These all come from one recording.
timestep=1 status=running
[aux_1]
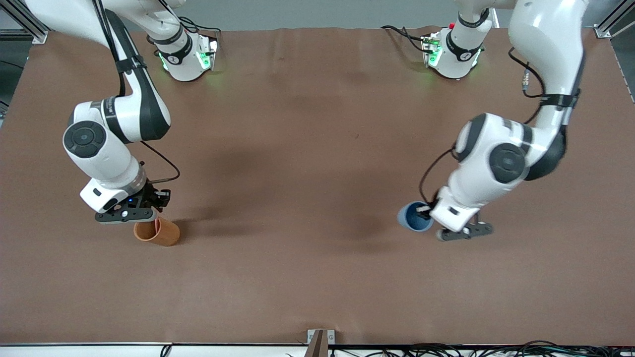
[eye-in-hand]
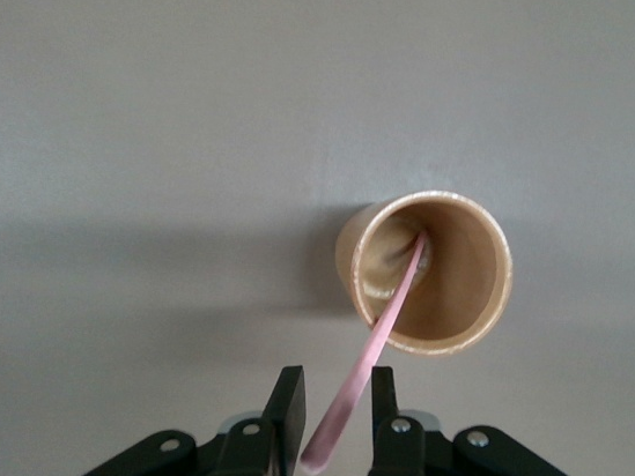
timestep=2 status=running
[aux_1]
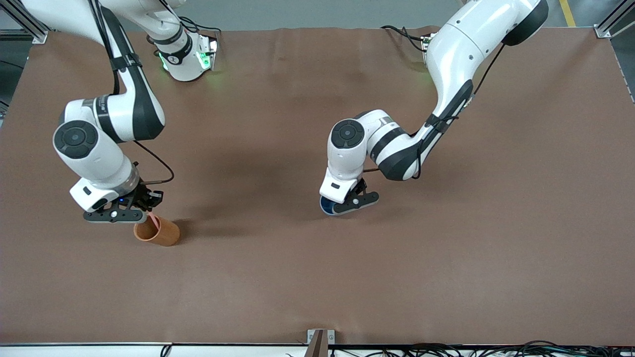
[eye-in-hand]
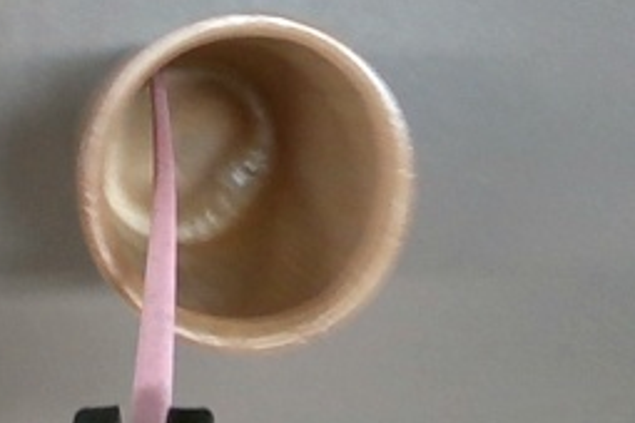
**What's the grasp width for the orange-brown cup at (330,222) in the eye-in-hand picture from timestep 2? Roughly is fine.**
0.08m.

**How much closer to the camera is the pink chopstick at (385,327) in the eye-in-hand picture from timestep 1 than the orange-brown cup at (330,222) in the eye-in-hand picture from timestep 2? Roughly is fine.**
0.07m.

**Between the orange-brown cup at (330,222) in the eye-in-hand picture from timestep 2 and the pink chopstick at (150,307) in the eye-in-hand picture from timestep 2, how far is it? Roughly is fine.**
0.08m.

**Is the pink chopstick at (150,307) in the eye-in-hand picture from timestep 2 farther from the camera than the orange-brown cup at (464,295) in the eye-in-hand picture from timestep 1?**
Nope.

